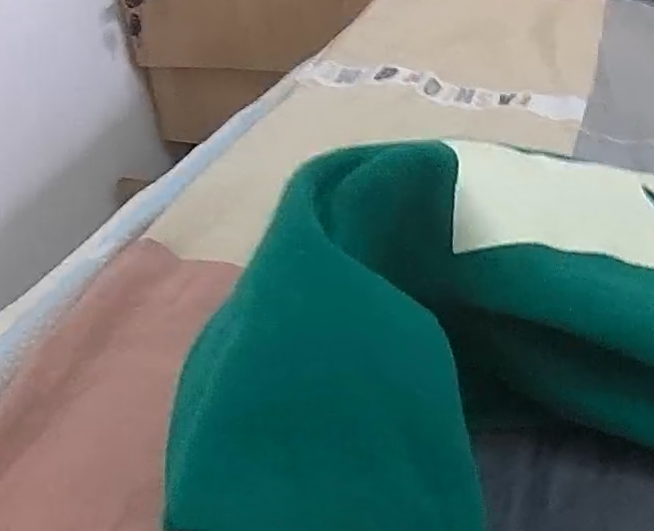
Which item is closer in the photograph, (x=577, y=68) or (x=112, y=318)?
(x=112, y=318)

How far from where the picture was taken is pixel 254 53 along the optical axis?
3.326 ft

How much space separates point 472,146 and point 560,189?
34 mm

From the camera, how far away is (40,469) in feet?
0.907

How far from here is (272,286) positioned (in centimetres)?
19.5

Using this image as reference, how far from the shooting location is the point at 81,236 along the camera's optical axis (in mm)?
1092

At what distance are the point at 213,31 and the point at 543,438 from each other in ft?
2.861

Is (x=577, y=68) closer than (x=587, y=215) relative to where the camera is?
No

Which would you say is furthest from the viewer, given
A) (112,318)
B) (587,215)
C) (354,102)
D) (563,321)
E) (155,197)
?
(354,102)

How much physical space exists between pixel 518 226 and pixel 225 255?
188 millimetres

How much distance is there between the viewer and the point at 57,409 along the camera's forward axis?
30.4cm

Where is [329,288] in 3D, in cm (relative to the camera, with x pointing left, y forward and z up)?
(-0.1, 19.3, -0.6)

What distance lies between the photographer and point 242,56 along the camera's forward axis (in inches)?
40.34

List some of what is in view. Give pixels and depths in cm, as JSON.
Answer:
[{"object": "bed", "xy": [459, 43], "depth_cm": 57.2}]

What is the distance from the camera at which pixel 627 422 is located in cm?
23.7

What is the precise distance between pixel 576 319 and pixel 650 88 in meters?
0.360

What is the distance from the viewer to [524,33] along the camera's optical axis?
0.584m

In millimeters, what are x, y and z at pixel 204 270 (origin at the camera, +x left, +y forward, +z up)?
(60, 371, -1)
